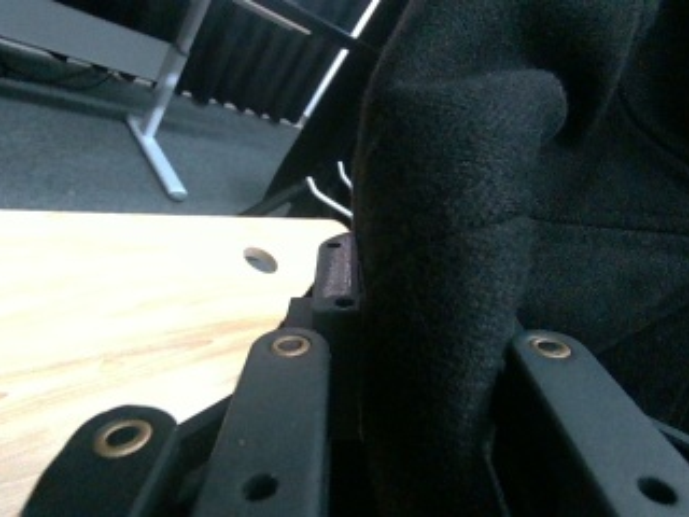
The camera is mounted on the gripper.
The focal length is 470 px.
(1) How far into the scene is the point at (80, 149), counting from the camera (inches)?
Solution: Approx. 61.5 inches.
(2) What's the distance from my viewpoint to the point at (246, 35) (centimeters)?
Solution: Approx. 220.0 centimeters.
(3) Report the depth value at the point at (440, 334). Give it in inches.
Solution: Approx. 2.9 inches.
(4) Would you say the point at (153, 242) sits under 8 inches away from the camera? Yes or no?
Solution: No.
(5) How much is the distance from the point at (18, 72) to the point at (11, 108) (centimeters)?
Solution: Approx. 27.3 centimeters.
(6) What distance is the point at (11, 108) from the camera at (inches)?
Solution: Approx. 59.8 inches.
